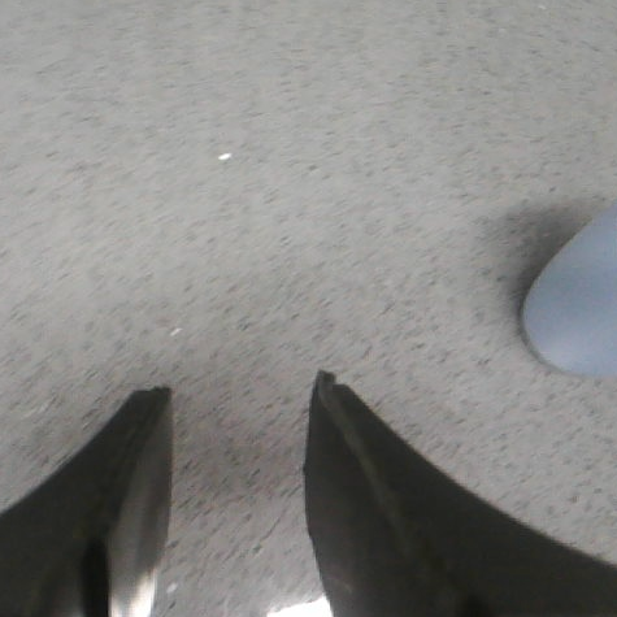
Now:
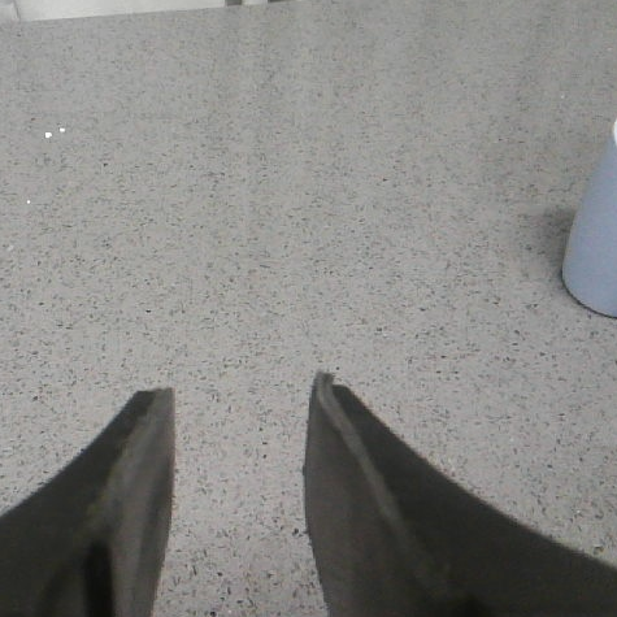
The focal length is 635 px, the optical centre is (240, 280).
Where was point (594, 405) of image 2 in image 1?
[540, 504]
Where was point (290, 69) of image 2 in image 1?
out of view
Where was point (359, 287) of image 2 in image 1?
[279, 349]
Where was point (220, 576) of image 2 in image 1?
out of view
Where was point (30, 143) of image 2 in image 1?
out of view
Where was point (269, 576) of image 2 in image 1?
out of view
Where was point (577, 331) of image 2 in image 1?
[530, 399]
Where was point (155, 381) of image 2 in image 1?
hidden
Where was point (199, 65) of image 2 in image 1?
out of view
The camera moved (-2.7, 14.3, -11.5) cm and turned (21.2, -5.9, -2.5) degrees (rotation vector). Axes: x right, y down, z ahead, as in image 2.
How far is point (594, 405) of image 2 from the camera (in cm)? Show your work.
In image 1: (540, 504)
Lens distortion: small
With the camera's turn undone = (540, 504) rotated by (-21.2, 5.9, 2.5) degrees = (698, 876)
Disparity in y = 876 - 405 = 471 px
Pixels from centre = 876 - 280 = 596 px
Depth = (focal length · move down - pixels from centre · move ahead) / disparity = (635 · 14.3 - 596 · (-11.5)) / 471 = (9080.5 - (-6854)) / 471 = 15934.5 / 471 = 33.8 cm
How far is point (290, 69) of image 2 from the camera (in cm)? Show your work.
In image 1: out of view, so can't triangulate
Depth ≈ 55.5 cm
